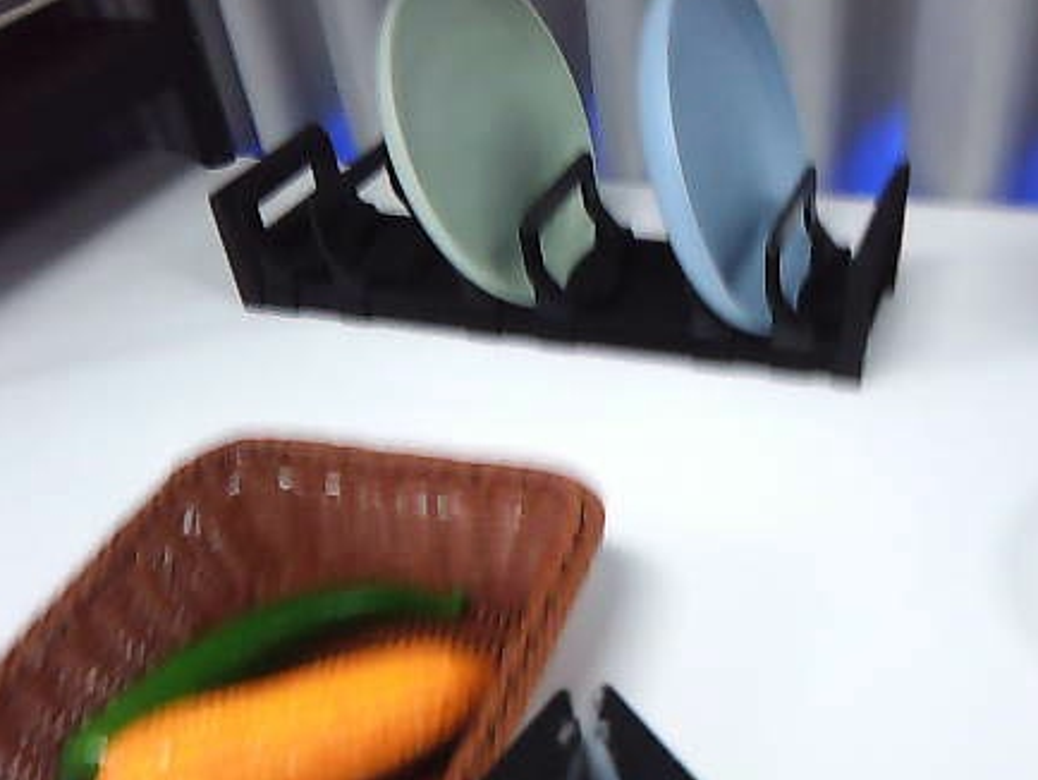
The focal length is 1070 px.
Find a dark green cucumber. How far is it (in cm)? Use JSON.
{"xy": [235, 651], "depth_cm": 41.9}
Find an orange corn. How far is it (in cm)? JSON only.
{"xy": [223, 764], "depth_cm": 35.7}
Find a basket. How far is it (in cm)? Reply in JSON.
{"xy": [257, 525], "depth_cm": 49.0}
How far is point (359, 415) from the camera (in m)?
0.62
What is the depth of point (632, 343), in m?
0.64
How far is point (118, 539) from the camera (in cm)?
43.9
